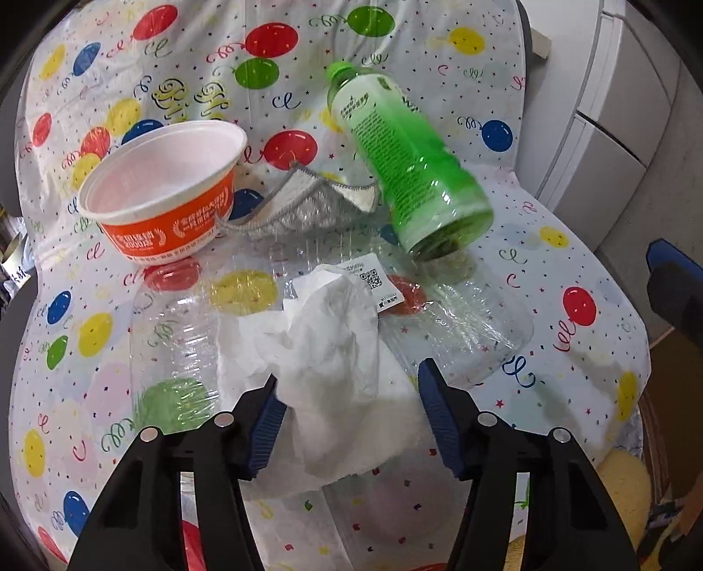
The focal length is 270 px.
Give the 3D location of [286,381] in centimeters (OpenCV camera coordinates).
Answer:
(-2.6, 3.2, 9.8)

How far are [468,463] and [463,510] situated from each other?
0.265 feet

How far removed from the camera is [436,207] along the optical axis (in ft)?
0.468

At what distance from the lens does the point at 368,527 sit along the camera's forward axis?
9.3cm

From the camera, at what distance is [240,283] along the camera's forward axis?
6.68 inches

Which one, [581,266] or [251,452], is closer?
[251,452]

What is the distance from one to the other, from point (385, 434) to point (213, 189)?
0.171m

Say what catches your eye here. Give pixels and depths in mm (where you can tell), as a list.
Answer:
- grey cloth (308,207)
- balloon-print cover (549,272): 210 mm
- green bottle (409,154): 151 mm
- orange bowl (167,193)
- clear plastic bottle (185,343)
- crumpled tissue (334,338): 110 mm

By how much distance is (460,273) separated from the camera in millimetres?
202

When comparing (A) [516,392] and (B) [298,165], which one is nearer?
(A) [516,392]

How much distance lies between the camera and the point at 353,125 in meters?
0.171

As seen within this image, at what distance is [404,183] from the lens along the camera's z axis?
0.504 feet

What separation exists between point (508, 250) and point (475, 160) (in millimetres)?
150

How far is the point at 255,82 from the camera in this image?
18.2cm

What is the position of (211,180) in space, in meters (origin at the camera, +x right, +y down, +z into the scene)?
(-0.086, -0.072, 0.137)

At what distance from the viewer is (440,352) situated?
15.7cm

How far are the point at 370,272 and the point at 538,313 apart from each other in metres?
0.142
